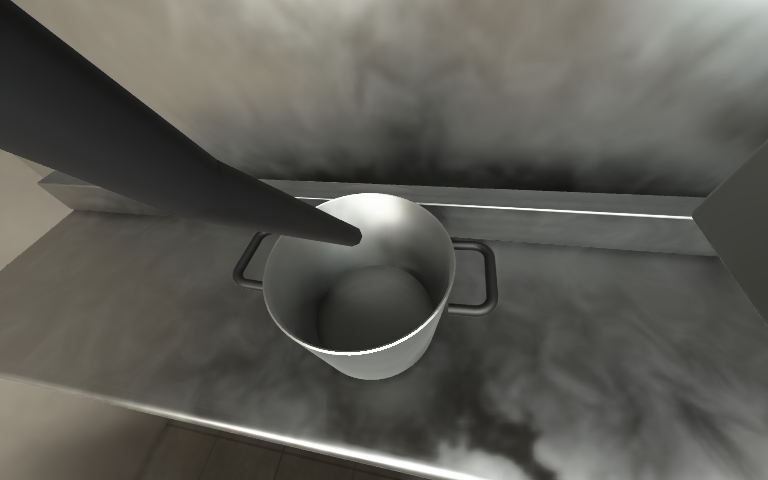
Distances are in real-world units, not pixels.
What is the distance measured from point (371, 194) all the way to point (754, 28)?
386 mm

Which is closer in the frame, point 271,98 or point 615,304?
point 615,304

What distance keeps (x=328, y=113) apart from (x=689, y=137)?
0.453 m

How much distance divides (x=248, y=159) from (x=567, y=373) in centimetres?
55.2

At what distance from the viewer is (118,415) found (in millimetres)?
1377

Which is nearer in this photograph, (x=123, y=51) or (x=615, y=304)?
(x=615, y=304)

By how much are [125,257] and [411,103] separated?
529 millimetres

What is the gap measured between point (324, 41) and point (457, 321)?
370 millimetres

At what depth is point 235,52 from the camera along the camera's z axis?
1.156ft

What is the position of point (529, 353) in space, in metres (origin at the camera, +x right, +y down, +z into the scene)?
(0.165, 0.129, 0.316)

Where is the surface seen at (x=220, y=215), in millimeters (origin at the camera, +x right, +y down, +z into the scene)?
(-44, -7, 74)

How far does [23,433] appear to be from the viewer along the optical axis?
1.053 meters

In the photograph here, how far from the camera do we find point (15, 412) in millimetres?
1028

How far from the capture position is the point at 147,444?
1535mm

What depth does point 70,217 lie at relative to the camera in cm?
55.8

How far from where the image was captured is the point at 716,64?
279mm

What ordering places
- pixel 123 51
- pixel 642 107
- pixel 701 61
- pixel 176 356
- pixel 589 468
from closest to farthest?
pixel 589 468
pixel 701 61
pixel 642 107
pixel 176 356
pixel 123 51

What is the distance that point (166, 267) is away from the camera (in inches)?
17.71

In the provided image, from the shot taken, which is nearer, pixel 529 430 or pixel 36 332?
pixel 529 430

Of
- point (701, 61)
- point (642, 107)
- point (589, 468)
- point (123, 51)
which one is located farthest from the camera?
point (123, 51)

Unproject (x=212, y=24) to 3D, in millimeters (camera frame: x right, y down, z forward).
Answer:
(-204, -257, 332)

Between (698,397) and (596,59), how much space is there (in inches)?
14.05

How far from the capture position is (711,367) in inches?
11.46
